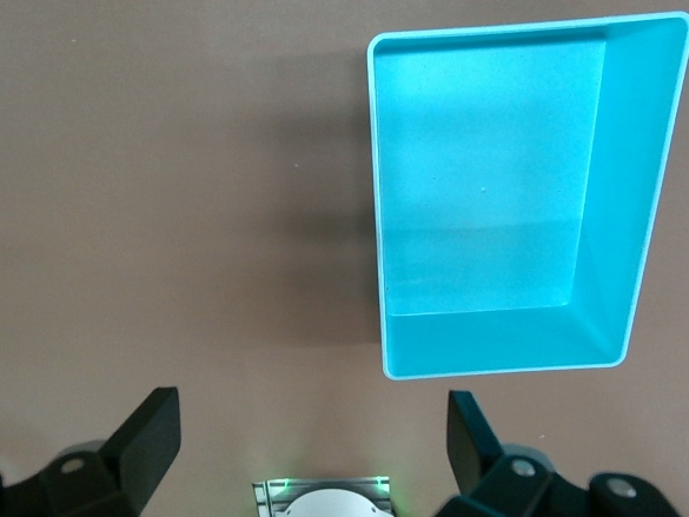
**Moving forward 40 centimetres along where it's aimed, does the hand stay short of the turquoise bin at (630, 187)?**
No.

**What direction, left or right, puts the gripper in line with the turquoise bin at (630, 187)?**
Going by the photo, right.

